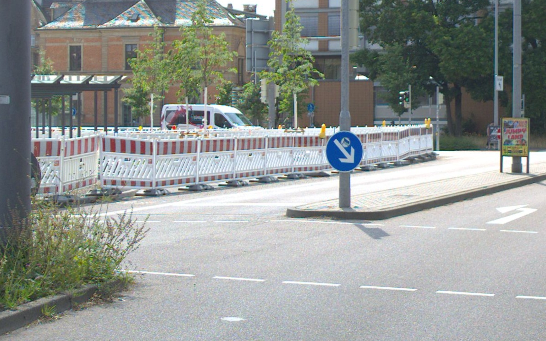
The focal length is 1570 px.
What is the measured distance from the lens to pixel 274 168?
3603cm

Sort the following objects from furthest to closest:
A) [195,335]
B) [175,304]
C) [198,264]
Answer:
[198,264] → [175,304] → [195,335]

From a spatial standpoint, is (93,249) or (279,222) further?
(279,222)

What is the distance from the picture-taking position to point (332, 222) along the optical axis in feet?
70.0

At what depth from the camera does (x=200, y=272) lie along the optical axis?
14701mm

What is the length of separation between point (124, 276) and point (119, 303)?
383 mm

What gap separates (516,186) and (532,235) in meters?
11.0

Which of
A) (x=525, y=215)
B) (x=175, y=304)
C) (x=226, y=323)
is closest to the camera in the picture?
(x=226, y=323)

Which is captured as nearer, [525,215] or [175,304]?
[175,304]

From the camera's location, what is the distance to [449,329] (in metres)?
11.2

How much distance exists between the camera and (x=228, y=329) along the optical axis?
10868 mm

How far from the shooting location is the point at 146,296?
12581 millimetres

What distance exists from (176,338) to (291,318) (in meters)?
1.32

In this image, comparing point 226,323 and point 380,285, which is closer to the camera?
point 226,323

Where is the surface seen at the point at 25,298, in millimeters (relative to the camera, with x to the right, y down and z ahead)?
(-1757, 906, 11179)

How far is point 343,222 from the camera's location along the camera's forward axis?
22.1 meters

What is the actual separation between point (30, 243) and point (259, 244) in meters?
6.30

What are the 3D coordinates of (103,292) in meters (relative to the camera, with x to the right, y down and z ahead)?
(-1.32, 0.94, 12.24)

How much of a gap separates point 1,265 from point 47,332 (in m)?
1.11

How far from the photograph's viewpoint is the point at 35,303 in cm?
1125

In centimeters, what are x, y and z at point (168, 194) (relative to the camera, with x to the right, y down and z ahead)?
(-196, 45, 2939)

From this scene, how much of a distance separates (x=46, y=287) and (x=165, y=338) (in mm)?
1160

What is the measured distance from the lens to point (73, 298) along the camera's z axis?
37.8 feet
